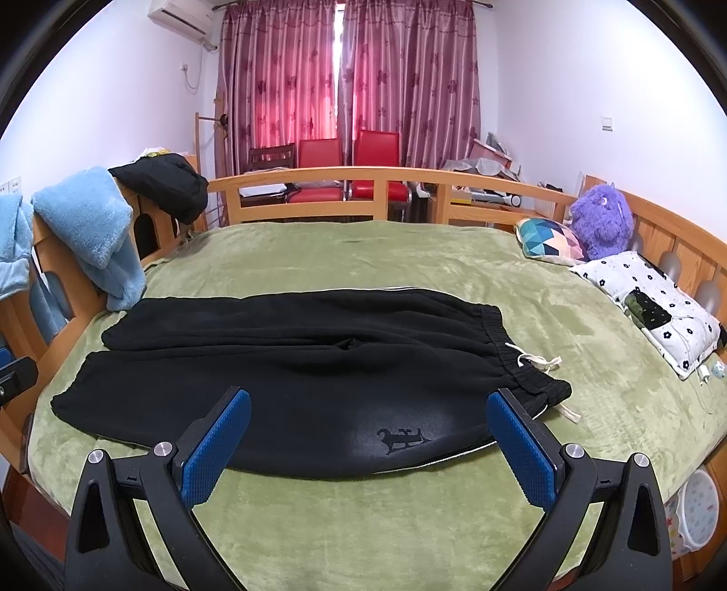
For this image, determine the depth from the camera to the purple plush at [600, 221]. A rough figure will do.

873 mm

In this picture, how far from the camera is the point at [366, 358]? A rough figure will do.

433 mm

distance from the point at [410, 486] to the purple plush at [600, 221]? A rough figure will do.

1288 mm

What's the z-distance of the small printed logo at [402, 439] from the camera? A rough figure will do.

340 mm

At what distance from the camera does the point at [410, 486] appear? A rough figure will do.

287 mm

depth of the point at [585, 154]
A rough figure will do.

1048 mm

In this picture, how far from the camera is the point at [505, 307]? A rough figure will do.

643 mm

